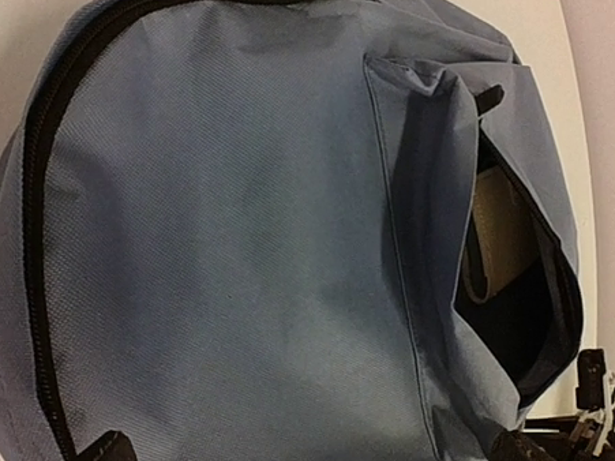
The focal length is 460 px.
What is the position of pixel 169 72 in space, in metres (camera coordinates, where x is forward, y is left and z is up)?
(0.159, 0.051, 0.058)

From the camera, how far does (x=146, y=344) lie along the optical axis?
0.484 feet

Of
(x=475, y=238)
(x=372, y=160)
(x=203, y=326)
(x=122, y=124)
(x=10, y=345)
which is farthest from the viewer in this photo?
(x=475, y=238)

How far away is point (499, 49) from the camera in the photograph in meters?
0.314

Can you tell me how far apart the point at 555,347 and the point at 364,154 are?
151 millimetres

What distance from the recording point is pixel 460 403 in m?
0.221

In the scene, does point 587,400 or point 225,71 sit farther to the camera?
point 587,400

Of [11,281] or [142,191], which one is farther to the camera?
[142,191]

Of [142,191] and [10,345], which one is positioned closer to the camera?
[10,345]

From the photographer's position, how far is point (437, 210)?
211 millimetres

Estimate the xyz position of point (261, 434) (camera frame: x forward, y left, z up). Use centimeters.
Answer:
(17.3, 1.9, -8.1)

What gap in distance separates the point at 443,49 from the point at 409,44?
0.037 metres

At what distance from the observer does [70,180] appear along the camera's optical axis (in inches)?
5.01

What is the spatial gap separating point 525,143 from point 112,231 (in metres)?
0.239

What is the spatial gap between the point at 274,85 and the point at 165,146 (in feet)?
0.171

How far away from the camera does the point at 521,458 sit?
0.260 ft

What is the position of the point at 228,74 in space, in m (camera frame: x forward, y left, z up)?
(0.172, 0.031, 0.060)

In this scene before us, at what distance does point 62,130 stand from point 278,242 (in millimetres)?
94

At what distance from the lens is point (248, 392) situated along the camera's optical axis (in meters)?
0.173

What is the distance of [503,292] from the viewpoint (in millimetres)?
264

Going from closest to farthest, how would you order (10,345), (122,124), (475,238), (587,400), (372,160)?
(10,345) → (122,124) → (372,160) → (475,238) → (587,400)

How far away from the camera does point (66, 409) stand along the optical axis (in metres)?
0.120

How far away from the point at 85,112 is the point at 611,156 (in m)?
0.752
